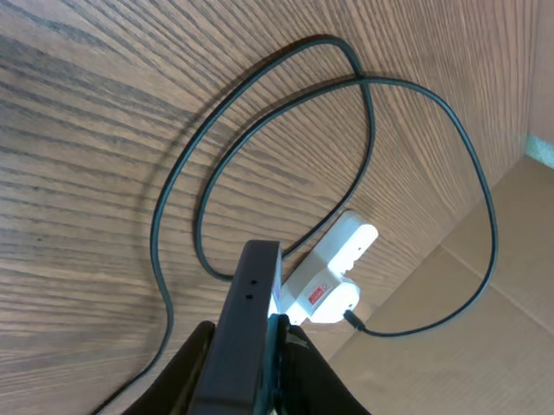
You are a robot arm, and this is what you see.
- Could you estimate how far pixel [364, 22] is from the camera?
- 23.6cm
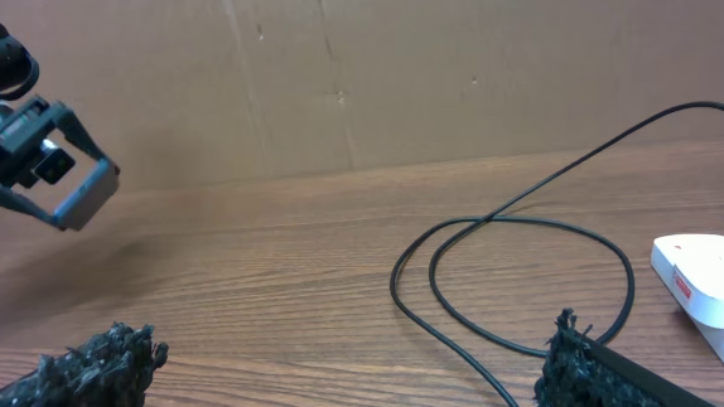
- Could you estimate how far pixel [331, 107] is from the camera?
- 61.6cm
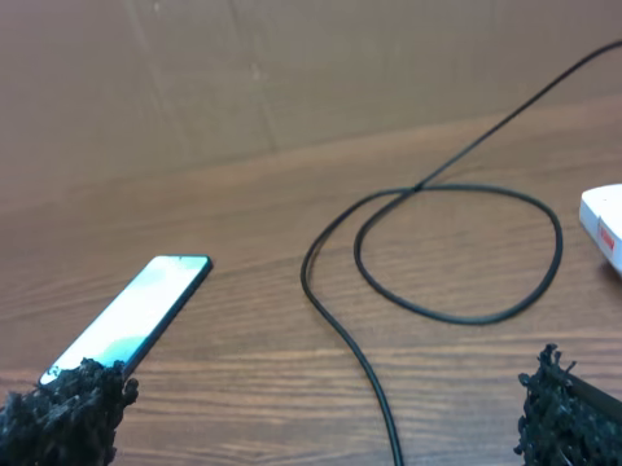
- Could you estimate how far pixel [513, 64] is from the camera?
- 52.0cm
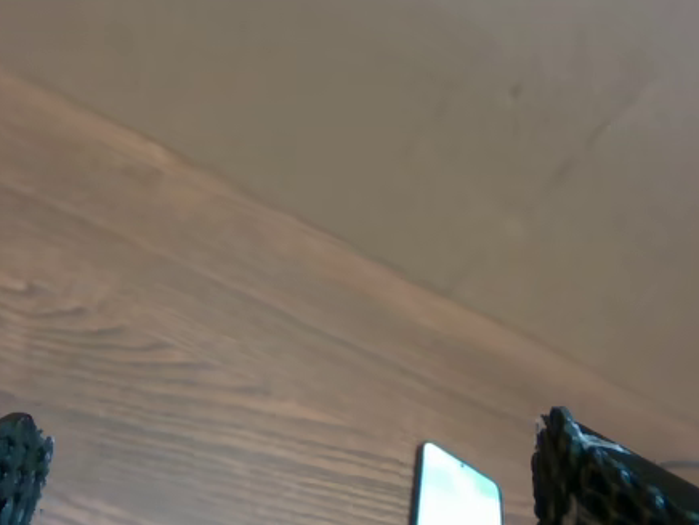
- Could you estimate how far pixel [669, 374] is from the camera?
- 74.0cm
